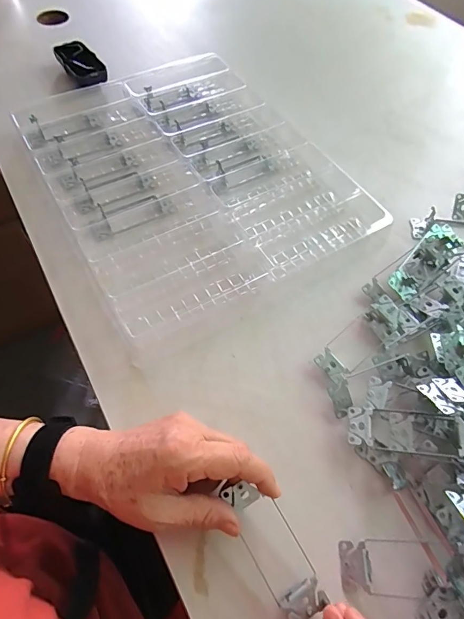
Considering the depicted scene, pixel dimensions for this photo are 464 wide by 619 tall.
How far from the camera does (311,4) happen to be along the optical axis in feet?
2.374

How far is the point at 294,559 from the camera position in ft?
0.998

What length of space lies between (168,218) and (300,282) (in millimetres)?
183

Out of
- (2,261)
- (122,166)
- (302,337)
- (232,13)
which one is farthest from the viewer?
(2,261)

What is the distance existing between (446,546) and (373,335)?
19.6 cm

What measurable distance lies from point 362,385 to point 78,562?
29.9cm

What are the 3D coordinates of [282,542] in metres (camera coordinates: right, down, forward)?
(0.041, 0.188, 0.311)

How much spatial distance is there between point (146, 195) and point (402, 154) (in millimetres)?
370

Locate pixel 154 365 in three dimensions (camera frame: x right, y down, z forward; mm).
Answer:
(-77, 56, 385)

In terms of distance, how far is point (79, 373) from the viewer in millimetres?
1095

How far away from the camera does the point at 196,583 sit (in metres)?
0.295

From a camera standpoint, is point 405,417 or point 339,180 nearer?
point 405,417

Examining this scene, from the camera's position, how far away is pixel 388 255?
1.517 ft

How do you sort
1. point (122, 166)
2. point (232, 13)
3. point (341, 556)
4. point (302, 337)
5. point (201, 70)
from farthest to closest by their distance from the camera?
point (232, 13) > point (201, 70) > point (122, 166) > point (302, 337) > point (341, 556)

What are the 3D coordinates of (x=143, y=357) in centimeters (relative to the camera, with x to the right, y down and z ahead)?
(-8.9, 4.9, 38.8)

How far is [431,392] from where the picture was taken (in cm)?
32.7

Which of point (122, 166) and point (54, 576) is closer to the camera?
point (54, 576)

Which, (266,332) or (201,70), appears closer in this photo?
(266,332)

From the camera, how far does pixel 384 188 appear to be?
0.530m

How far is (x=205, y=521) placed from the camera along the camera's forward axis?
28.5 cm

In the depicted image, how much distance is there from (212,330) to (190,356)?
35 mm

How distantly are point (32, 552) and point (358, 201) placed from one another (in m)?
0.511

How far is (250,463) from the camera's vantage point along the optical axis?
28.7 centimetres
